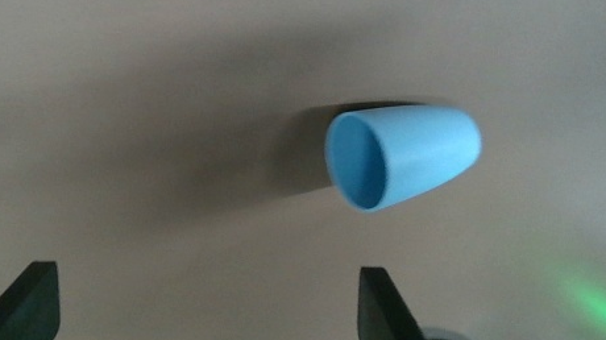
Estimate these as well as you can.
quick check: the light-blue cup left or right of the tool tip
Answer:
right
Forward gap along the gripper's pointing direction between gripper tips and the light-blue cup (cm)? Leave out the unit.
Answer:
19.8
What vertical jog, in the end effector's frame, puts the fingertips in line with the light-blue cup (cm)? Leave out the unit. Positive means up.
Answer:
0.7
